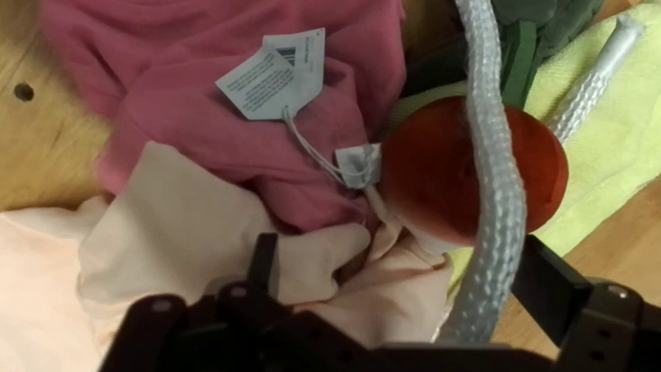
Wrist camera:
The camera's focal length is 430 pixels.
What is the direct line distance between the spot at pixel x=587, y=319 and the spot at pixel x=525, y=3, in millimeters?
about 155 millimeters

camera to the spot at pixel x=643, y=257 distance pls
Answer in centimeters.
about 31.9 centimeters

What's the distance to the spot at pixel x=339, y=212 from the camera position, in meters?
about 0.188 meters

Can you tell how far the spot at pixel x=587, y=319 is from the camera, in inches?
about 3.9 inches

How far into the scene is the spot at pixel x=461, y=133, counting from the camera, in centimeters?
about 17.9 centimeters

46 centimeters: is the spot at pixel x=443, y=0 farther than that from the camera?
no

